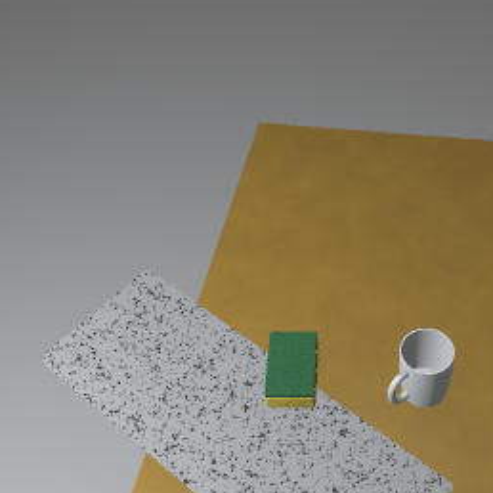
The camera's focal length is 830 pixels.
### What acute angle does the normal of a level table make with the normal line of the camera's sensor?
42 degrees

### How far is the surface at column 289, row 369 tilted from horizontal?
0 degrees

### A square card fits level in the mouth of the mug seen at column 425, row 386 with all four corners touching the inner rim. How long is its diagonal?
7 centimetres

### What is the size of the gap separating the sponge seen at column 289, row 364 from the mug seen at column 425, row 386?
10 centimetres

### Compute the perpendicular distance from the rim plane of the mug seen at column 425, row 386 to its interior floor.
9 centimetres

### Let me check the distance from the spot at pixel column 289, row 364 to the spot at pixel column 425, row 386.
19 centimetres

